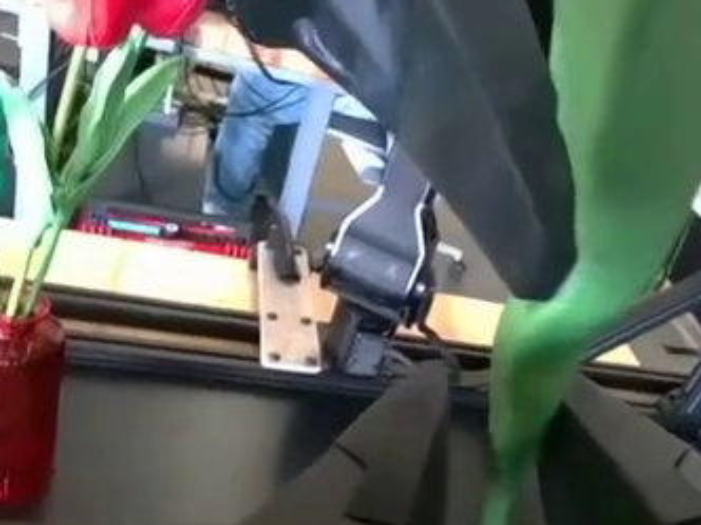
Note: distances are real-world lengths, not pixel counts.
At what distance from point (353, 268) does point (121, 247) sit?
26.2 cm

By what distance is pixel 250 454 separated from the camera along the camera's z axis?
0.511m

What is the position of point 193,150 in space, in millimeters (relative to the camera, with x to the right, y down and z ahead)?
(-528, -381, 2430)

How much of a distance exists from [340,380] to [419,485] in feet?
1.719

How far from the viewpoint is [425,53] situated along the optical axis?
8.5 cm

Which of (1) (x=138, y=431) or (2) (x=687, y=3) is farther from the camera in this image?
(1) (x=138, y=431)

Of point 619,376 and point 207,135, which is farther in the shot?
point 207,135

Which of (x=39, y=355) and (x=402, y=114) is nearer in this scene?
(x=402, y=114)

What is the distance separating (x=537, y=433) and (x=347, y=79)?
0.063 meters

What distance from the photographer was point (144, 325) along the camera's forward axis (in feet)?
1.919

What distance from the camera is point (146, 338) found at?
1.873 ft

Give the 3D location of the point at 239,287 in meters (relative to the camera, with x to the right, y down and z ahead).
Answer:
(-0.103, 0.024, 0.666)

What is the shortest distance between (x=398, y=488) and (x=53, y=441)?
43.3 cm

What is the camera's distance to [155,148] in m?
2.369

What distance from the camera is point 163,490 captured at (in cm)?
46.8

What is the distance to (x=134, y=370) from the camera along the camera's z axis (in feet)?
1.816

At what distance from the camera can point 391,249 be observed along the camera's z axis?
527 mm
